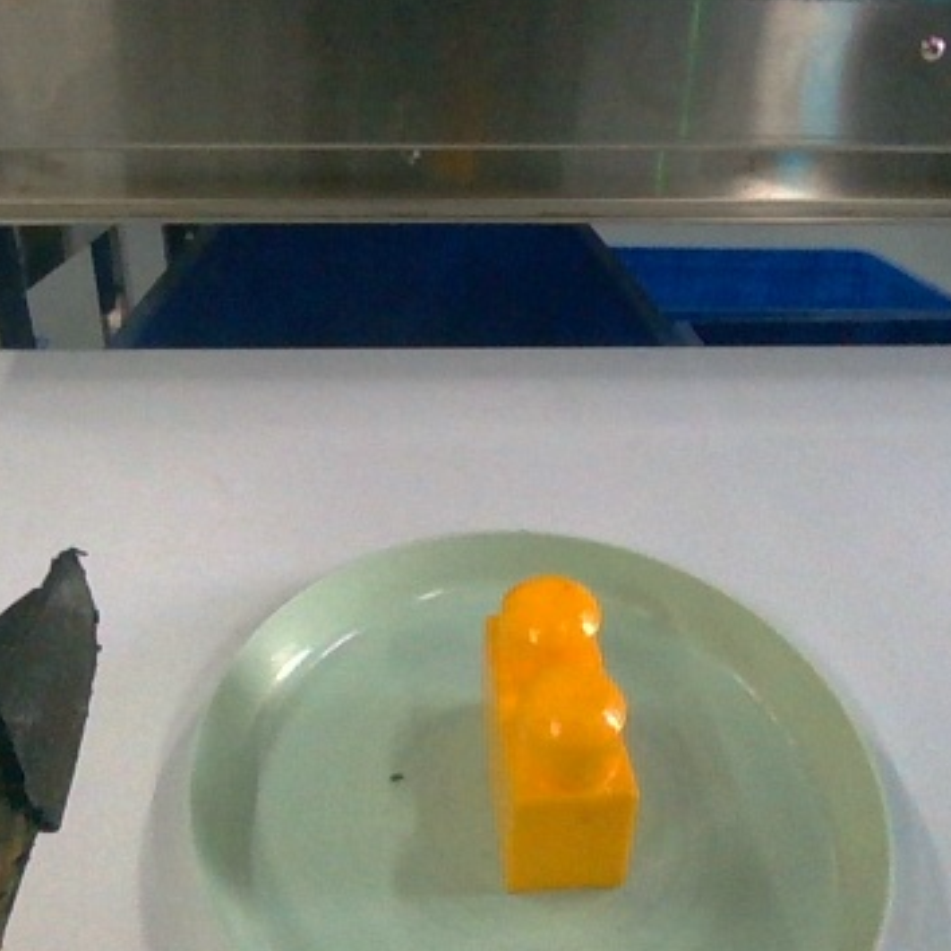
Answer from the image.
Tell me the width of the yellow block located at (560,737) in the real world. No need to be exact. 3 cm
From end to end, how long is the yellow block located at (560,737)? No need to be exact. 8 cm
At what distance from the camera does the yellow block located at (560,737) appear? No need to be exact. 26 cm
